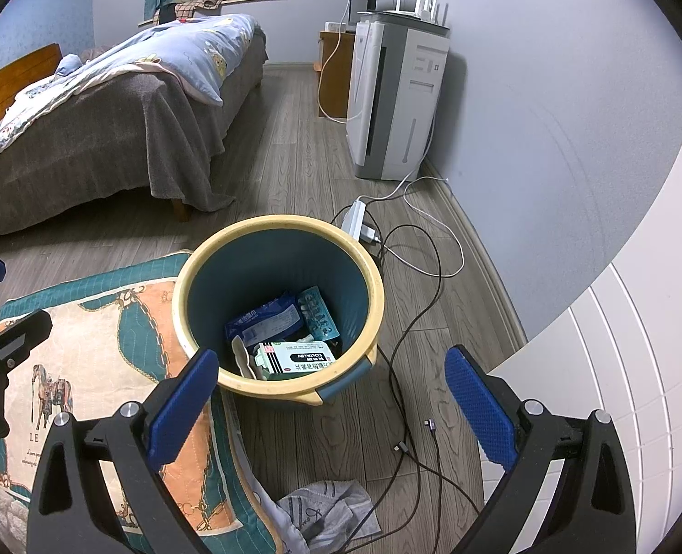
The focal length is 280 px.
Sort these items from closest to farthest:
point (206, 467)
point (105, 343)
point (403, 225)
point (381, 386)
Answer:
point (206, 467)
point (105, 343)
point (381, 386)
point (403, 225)

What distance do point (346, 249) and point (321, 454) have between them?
1.172 ft

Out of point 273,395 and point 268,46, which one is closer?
point 273,395

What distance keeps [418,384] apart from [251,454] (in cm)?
35.0

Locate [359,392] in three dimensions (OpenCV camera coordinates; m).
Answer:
(0.037, 0.222, 0.509)

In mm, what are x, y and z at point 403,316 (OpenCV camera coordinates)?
(142, 91, 630)

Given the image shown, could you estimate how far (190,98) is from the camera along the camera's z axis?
54.8 centimetres

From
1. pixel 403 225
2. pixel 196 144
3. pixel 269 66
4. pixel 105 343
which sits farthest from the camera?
pixel 269 66

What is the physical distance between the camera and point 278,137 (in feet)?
3.789

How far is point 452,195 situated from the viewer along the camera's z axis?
840 millimetres

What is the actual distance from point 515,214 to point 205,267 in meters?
0.644

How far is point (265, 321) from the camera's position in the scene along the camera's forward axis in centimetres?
46.5

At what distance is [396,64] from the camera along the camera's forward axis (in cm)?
64.2

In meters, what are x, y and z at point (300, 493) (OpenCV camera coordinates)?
(-0.058, 0.328, 0.329)

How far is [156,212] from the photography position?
77.4cm

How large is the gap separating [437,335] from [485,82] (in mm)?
686

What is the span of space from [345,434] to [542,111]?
759 millimetres

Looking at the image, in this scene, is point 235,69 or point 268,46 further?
point 268,46

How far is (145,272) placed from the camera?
337mm

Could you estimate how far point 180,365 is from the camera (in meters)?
0.272

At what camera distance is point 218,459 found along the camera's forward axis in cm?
23.8

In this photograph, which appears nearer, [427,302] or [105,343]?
[105,343]

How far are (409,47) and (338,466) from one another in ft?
3.397
